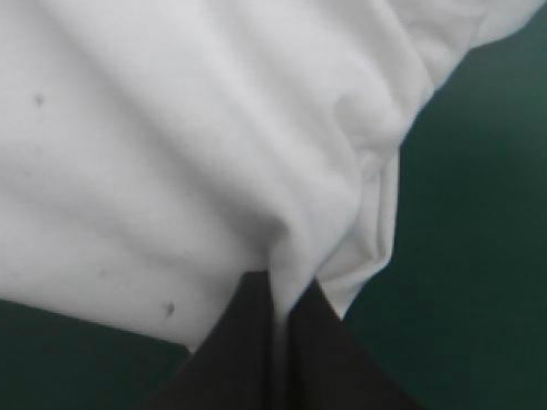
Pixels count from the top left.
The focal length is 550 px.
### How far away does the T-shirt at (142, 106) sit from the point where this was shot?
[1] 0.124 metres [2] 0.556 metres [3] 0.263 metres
[1]

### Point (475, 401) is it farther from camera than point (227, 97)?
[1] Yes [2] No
[1]

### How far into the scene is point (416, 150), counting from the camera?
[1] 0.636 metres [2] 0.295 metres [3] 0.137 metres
[3]

